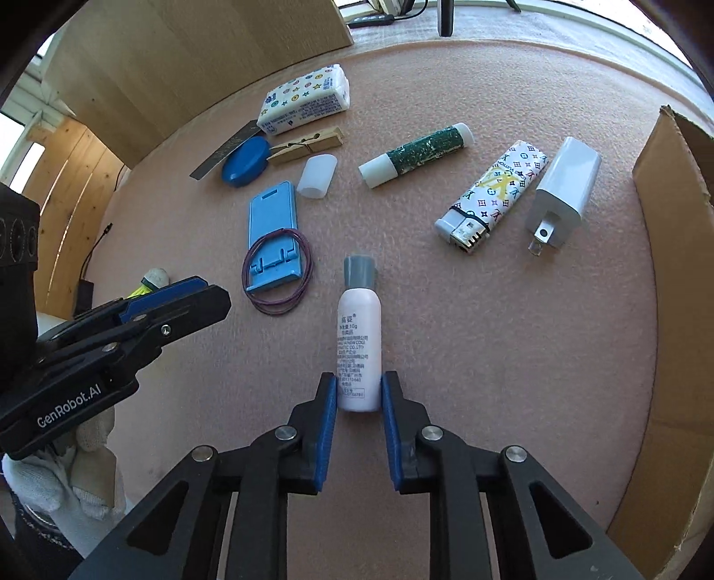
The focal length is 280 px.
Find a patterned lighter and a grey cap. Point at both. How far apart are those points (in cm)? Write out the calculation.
Patterned lighter: pixel (469, 220), depth ≈ 11.9 cm
Grey cap: pixel (360, 272), depth ≈ 12.8 cm
Difference in the image plane ≈ 5.8 cm
Depth difference = 12.8 - 11.9 = 0.9 cm
Total distance = √(difference in the image plane² + depth difference²) = √(5.8² + 0.9²) = 5.9 cm
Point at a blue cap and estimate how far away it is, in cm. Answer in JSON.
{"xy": [246, 162], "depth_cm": 18.8}
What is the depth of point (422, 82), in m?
0.162
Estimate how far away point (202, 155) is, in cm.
25.5
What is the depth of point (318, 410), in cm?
9.3
